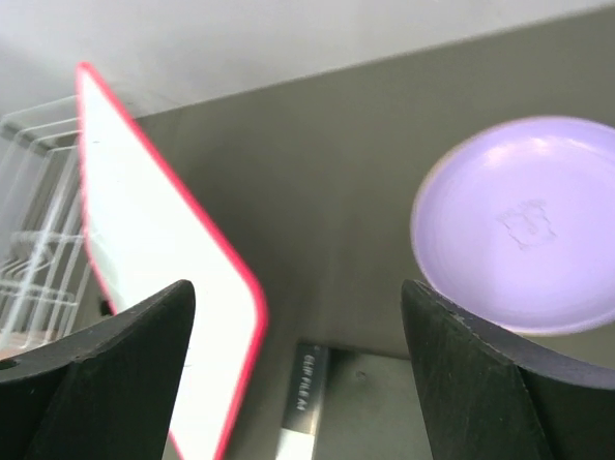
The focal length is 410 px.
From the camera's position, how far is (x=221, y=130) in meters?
0.63

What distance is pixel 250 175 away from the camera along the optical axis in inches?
22.30

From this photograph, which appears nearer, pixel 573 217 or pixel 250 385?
pixel 573 217

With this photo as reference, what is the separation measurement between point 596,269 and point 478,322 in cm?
28.8

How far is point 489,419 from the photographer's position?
80mm

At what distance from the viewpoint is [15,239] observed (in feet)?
2.60

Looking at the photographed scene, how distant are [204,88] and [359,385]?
1.671 feet

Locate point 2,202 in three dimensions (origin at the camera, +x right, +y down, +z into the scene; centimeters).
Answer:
(-64.9, -5.9, 85.4)

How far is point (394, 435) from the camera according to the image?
14.01 inches

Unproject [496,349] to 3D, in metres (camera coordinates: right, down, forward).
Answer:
(0.040, 0.025, 0.084)

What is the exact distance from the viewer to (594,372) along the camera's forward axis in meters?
0.07

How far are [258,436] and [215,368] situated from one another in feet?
0.48

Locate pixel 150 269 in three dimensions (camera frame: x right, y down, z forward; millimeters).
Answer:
(-155, 39, 399)

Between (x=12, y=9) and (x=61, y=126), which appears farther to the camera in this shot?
(x=61, y=126)

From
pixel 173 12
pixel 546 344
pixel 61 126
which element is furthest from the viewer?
pixel 61 126

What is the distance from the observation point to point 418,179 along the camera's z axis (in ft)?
1.46

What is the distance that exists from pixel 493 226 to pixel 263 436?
12.17 inches

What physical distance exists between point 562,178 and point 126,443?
0.39 m

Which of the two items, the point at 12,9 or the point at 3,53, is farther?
the point at 3,53

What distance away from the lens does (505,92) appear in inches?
17.08

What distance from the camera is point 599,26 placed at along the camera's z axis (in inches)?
16.21

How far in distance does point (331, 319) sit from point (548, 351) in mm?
354

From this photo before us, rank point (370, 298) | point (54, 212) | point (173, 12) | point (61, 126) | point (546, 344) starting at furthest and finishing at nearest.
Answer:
1. point (61, 126)
2. point (54, 212)
3. point (173, 12)
4. point (370, 298)
5. point (546, 344)
